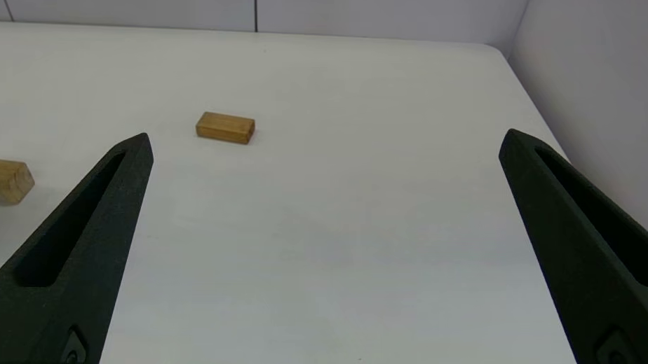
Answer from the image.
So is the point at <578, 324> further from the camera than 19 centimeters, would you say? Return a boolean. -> false
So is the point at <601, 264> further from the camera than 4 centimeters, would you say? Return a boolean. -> true
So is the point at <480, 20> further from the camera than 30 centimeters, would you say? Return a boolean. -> true
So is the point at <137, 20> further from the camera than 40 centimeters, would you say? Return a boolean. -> true
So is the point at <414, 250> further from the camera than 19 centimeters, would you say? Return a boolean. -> true
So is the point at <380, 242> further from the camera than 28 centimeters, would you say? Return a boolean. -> true
